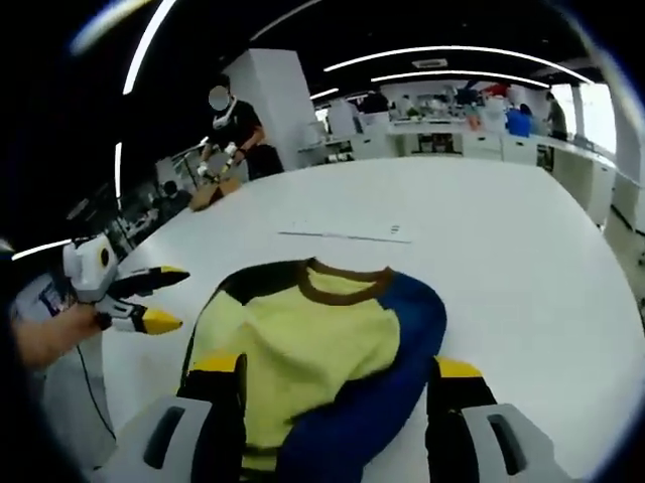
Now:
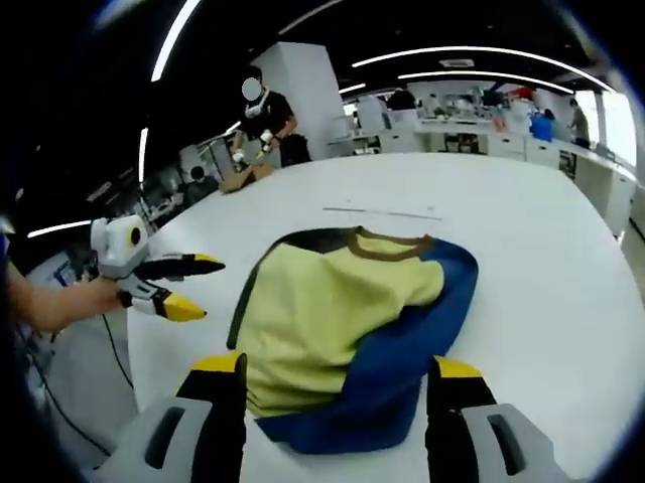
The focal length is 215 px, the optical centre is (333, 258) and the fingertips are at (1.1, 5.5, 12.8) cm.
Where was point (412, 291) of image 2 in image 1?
[364, 353]
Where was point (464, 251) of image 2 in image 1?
[427, 288]
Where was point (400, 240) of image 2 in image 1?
[357, 276]
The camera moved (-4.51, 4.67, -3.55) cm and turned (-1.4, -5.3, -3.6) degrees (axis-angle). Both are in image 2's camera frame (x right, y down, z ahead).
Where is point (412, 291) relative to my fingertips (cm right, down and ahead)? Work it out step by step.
Same point in image 1: (364, 353)
Lens distortion: too large to triangulate
Depth: about 18.0 cm
Right of the camera: about 7.1 cm
Down from the camera: about 2.9 cm
From the fingertips = (right, down, depth) - fingertips = (7.1, 2.9, 18.0) - (1.1, 5.5, 12.8) = (6.0, -2.6, 5.2) cm
Would the fingertips close on that exact spot? no
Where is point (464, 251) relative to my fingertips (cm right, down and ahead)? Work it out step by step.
Same point in image 1: (427, 288)
Lens distortion: too large to triangulate
Depth: about 22.6 cm
Right of the camera: about 15.9 cm
Down from the camera: about -0.9 cm
From the fingertips = (right, down, depth) - fingertips = (15.9, -0.9, 22.6) - (1.1, 5.5, 12.8) = (14.8, -6.4, 9.8) cm
Would the fingertips close on that exact spot? no
